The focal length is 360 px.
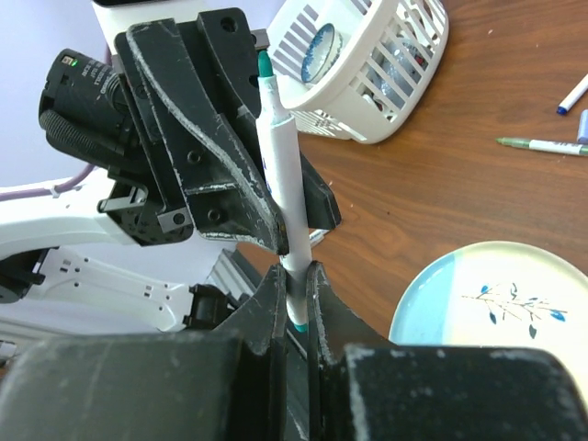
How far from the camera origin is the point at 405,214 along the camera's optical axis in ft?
1.588

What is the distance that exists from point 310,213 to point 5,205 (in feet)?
1.111

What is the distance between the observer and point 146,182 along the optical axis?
10.83 inches

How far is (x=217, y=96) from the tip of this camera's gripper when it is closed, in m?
0.090

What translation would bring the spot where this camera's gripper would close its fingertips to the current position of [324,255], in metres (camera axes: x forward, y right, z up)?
(0.433, 0.039, -0.030)

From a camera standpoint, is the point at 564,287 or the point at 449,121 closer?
the point at 564,287

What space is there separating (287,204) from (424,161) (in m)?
0.421

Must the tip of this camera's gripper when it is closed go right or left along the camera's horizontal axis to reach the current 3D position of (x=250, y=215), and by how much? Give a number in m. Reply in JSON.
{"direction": "left", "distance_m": 0.018}

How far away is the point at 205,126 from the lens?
5.57 inches

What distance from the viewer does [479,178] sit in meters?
0.418

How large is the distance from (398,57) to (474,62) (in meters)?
0.108

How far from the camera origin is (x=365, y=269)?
0.502 meters

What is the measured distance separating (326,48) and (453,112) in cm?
35.7

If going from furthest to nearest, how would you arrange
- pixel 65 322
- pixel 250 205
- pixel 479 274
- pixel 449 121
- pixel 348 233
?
1. pixel 65 322
2. pixel 348 233
3. pixel 449 121
4. pixel 479 274
5. pixel 250 205

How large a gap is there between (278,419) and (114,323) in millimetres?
851

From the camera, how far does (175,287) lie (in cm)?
53.3

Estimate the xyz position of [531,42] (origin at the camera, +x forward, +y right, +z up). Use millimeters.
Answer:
(435, 280, 224)

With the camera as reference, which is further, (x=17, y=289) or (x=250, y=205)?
(x=17, y=289)

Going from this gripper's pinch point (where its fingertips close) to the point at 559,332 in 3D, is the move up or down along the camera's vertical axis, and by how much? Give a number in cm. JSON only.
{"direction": "down", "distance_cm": 6.9}

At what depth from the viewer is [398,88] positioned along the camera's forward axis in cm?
50.4

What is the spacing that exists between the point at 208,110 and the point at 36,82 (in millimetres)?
655

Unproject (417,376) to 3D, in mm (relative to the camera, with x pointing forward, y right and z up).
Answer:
(32, 10, -13)

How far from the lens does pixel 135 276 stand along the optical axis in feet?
1.641

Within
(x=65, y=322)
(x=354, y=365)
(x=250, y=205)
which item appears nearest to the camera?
(x=354, y=365)

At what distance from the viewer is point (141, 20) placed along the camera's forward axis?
17.7cm

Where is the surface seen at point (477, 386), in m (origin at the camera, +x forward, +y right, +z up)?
(0.031, 0.015, -0.014)

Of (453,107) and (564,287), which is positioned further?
(453,107)
